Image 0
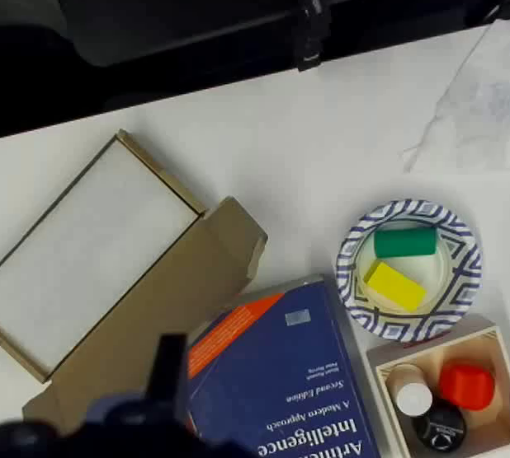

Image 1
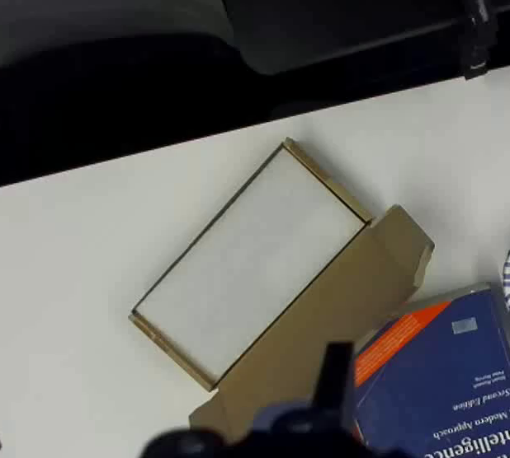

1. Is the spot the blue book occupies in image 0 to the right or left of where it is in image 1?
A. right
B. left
B
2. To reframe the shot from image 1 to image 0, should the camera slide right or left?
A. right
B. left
A
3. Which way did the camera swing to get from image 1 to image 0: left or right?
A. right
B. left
A
